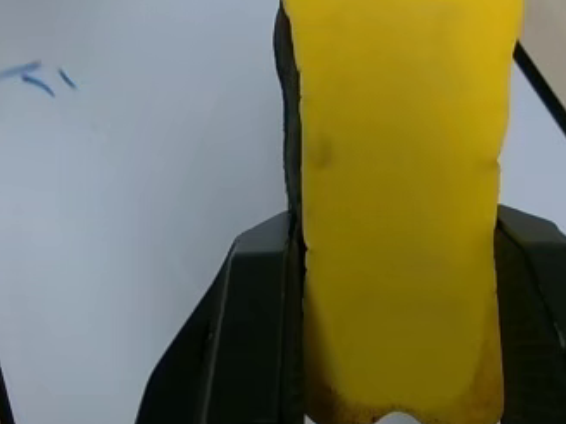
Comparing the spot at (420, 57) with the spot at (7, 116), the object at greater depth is the spot at (7, 116).
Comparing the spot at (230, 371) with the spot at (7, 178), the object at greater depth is the spot at (7, 178).
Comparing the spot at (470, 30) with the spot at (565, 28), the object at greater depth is the spot at (565, 28).
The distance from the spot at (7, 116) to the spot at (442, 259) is 20.6 cm.
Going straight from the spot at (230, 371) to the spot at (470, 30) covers 5.5 cm.
